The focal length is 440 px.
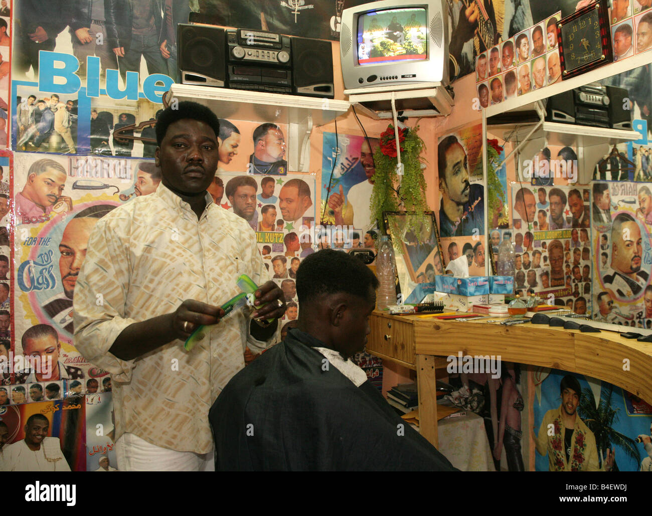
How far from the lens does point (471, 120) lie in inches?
99.6

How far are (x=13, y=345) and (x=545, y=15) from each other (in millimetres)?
2889

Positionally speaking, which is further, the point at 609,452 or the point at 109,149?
the point at 109,149

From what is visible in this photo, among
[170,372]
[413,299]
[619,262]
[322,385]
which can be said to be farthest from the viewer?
[413,299]

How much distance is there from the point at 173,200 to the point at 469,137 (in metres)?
1.79

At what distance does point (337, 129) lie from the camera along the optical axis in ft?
8.81

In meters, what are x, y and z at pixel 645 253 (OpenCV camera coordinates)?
(1.14, -0.02, 1.57)

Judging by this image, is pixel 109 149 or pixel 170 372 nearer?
pixel 170 372

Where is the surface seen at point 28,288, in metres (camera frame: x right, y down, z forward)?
(-1.40, 0.14, 2.06)

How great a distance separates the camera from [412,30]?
227 centimetres

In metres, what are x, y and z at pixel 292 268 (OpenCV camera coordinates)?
(-0.19, 0.06, 2.55)

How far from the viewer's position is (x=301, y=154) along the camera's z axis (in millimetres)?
2533

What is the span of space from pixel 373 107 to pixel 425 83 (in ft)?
1.27

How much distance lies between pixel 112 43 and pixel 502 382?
8.76 ft

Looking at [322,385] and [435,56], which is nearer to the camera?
[322,385]

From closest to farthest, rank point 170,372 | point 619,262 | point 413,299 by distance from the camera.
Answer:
point 170,372 → point 619,262 → point 413,299

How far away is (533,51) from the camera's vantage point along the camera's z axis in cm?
209

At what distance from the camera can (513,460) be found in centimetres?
230

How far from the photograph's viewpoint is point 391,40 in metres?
2.29

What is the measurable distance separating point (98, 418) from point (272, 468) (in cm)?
146

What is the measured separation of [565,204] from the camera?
184 cm

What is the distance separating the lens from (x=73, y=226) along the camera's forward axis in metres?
2.12

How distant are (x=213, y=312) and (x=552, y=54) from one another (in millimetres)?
1888
